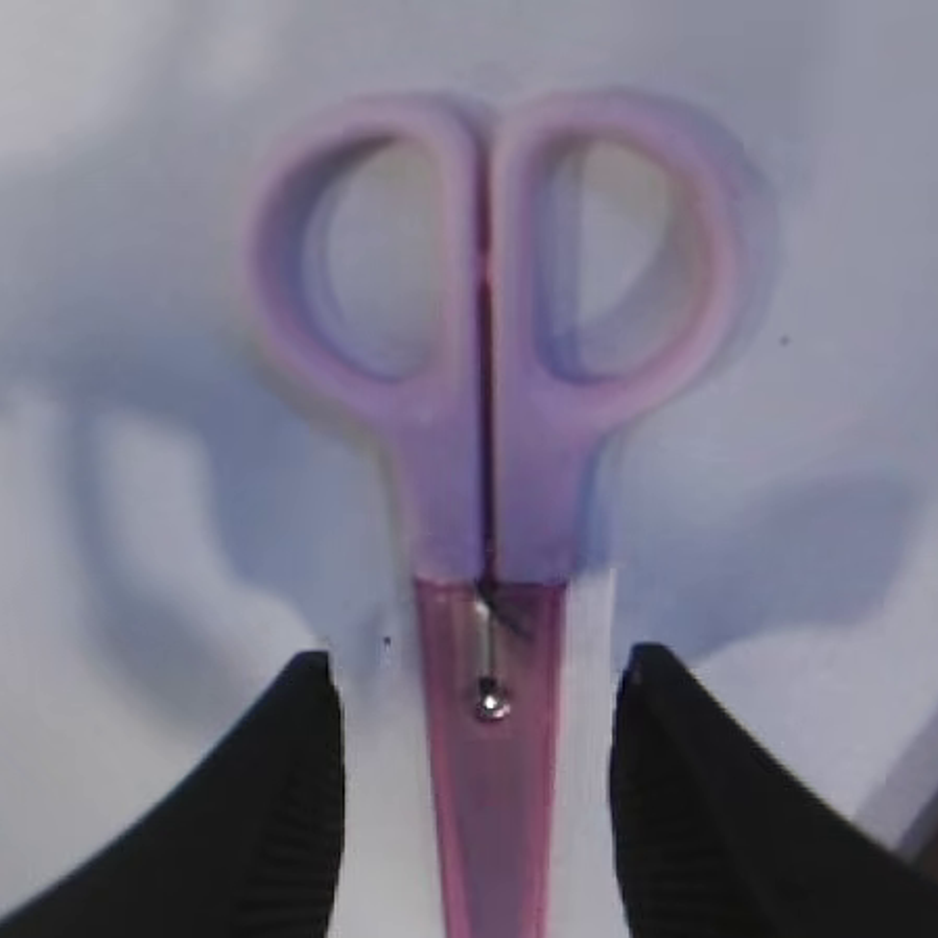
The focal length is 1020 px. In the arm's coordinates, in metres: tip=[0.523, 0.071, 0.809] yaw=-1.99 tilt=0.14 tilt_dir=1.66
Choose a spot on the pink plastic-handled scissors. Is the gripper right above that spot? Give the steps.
Pink plastic-handled scissors: at (487, 433)
Going straight down, the gripper lands at: (475, 644)
Error right in the picture ≈ 0.001 m
Error up in the picture ≈ 0.027 m
Picture right, in the arm's axes = (cos(yaw), sin(yaw)) = (cos(-1.99), sin(-1.99)) = (-0.407, -0.913)
Picture up, in the arm's axes = (-sin(yaw), cos(yaw)) = (0.913, -0.407)
Move = error right · picture right + error up · picture up = 0.001 · (-0.407, -0.913) + 0.027 · (0.913, -0.407) = (0.024, -0.012) m
Goal = tip + move = (0.523, 0.071) + (0.024, -0.012) = (0.547, 0.059) m
Length of the move = √(0.024² + (-0.012)²) = 0.027 m
Lined up (within 0.02 m)? 0.027 ≥ 0.02, so no
